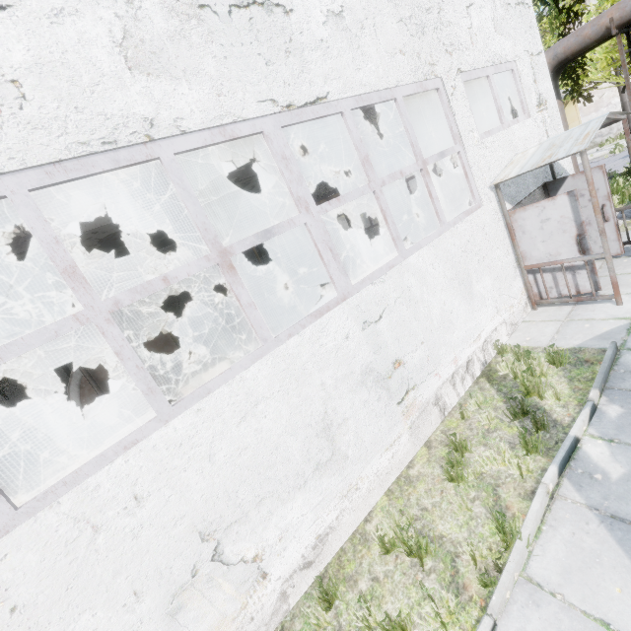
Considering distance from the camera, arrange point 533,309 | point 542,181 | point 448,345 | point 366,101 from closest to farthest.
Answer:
point 366,101 → point 448,345 → point 533,309 → point 542,181

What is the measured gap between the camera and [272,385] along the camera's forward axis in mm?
3691

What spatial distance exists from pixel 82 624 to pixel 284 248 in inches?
1075

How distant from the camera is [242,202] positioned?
18.0m

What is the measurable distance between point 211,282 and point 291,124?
60.8 ft

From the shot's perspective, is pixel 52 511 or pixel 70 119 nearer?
pixel 52 511

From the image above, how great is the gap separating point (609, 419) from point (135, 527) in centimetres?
555

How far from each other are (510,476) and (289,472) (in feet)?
9.02

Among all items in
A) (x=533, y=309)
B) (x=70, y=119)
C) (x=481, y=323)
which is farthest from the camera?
(x=533, y=309)

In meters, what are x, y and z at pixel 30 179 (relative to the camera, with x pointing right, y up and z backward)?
(-2.39, 1.13, -2.64)

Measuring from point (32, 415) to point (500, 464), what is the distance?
68.8 feet

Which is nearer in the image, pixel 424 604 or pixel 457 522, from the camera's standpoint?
pixel 424 604

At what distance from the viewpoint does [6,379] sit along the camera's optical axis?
15.7m

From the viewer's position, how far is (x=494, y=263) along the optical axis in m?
6.49

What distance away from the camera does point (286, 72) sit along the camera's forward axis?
4.00 metres

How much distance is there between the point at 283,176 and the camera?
3.99m

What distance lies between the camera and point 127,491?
2.87m

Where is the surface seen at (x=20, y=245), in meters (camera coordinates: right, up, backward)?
(-8.33, 1.99, -8.90)

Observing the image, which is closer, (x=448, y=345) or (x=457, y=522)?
(x=457, y=522)

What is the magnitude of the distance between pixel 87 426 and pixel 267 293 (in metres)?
7.02

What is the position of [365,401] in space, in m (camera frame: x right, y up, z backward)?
(0.70, -1.21, -4.44)

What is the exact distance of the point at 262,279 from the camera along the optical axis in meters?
12.4

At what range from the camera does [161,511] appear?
9.87 feet
